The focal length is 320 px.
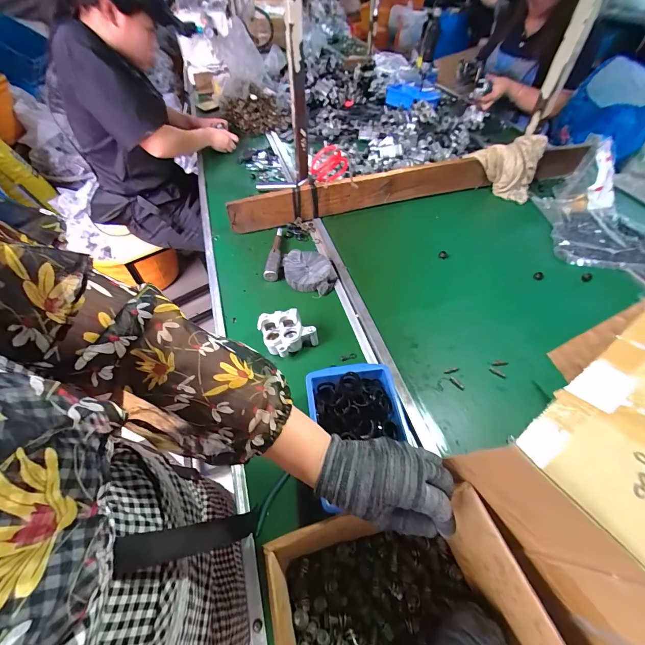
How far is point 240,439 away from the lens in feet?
0.96

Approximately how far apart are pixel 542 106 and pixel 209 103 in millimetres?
1349

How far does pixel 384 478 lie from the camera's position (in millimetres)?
286

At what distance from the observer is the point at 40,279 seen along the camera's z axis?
0.18 meters

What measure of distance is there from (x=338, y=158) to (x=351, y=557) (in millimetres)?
775

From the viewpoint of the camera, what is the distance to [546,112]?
0.87 m

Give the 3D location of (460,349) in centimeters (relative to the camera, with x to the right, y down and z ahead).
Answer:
(25.8, 5.0, 60.6)

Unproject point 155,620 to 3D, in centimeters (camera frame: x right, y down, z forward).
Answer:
(-13.8, 24.7, 26.8)

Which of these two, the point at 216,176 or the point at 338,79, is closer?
the point at 216,176

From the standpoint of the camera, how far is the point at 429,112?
1.27 meters

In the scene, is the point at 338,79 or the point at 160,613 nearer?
the point at 160,613

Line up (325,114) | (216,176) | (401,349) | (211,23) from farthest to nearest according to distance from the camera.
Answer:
(211,23), (325,114), (216,176), (401,349)

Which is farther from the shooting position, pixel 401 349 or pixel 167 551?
pixel 401 349

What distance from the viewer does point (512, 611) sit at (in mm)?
299

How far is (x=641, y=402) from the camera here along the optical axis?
0.955 ft

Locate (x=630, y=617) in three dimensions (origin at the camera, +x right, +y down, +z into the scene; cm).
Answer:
(22.3, 21.4, 23.5)

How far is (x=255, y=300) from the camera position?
76.0 cm

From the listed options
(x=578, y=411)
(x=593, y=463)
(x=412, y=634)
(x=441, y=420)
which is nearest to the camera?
(x=593, y=463)

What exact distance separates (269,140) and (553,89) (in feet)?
2.85

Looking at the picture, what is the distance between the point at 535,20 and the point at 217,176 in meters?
1.34

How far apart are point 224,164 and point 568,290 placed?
1083 mm

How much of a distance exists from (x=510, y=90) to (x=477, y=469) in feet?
4.87

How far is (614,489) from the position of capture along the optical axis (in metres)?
0.25
